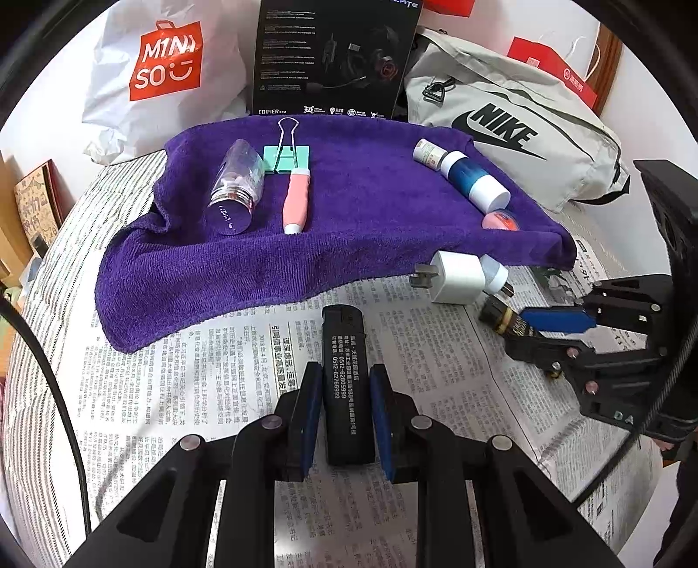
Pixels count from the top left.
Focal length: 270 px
point (371, 289) compared to point (340, 385), nearer: point (340, 385)
depth reading for point (367, 512) (cm): 9.0
point (213, 437) distance to camera (cm): 10.1
point (306, 179) or point (217, 441) in front: point (217, 441)
